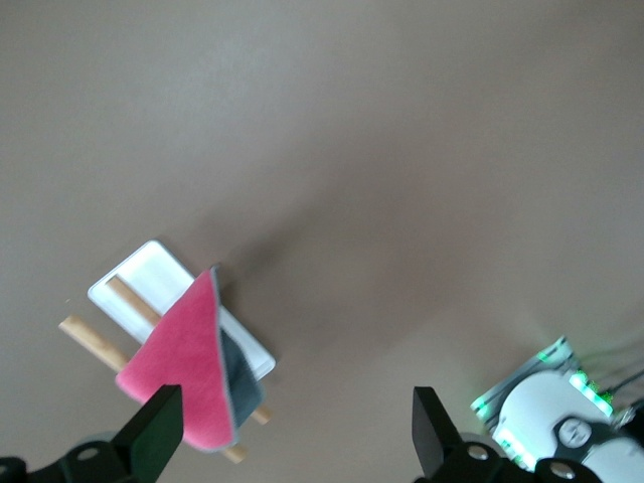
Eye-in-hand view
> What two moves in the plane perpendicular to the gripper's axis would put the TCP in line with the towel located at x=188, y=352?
left by 10.8 centimetres and down by 4.5 centimetres
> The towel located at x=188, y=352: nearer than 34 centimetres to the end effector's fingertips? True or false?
true
